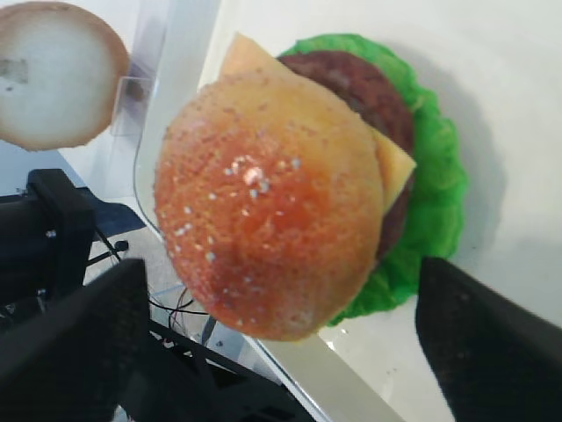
Query: to point at the meat patty located at 348,75 how must the gripper move in left right and up down
A: right by 2.2 cm, up by 5.4 cm B: left by 2.2 cm, up by 5.4 cm C: left by 2.2 cm, down by 5.4 cm D: right by 2.2 cm, down by 5.4 cm
Result: A: right by 2.2 cm, up by 5.4 cm
Query: find the forward offset of the meat patty located at 348,75 from the fingertips along the gripper's axis
A: 2.2 cm B: 1.1 cm C: 4.2 cm D: 8.2 cm
Result: C: 4.2 cm
